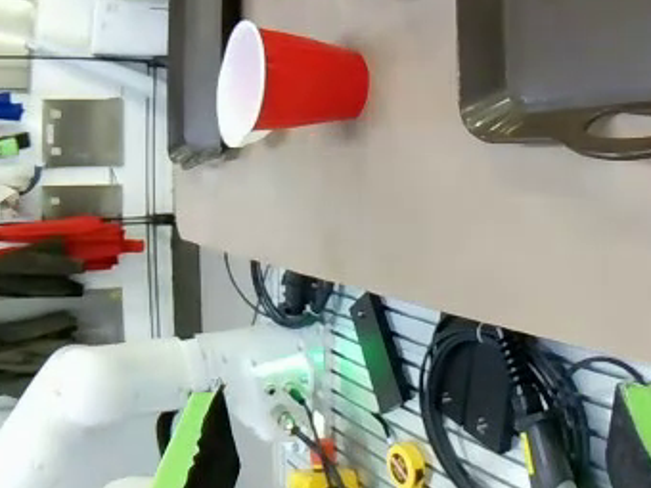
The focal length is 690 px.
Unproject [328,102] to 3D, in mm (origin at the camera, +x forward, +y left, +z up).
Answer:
(584, -1, 120)

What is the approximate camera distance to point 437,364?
0.739m

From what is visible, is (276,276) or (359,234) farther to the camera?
(276,276)

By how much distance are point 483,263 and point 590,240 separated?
0.327 feet

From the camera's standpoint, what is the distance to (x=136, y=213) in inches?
162.00

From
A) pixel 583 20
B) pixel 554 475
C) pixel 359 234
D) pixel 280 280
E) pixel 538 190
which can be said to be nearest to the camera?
pixel 583 20

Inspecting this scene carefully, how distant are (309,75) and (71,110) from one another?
142.33 inches

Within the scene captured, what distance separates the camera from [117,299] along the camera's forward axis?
414.1 centimetres

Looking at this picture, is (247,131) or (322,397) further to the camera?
(322,397)

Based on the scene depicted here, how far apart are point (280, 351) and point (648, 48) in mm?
796

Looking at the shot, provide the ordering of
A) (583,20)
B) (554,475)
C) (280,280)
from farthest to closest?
(280,280), (554,475), (583,20)

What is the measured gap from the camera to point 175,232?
422.4 cm

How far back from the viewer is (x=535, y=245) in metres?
0.425

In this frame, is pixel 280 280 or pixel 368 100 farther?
pixel 280 280

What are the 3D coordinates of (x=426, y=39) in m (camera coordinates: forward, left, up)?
(0.516, -0.076, 0.158)

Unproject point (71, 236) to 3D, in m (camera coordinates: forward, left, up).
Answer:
(3.870, 1.478, 0.033)

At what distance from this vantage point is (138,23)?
3704mm

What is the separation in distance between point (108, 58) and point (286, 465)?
3166 mm

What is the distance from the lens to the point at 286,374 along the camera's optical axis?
3.370 ft

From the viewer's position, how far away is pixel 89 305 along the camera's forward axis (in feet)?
13.328

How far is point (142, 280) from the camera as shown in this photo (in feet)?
13.764

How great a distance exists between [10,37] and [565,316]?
384.4cm

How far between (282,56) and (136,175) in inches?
145.65
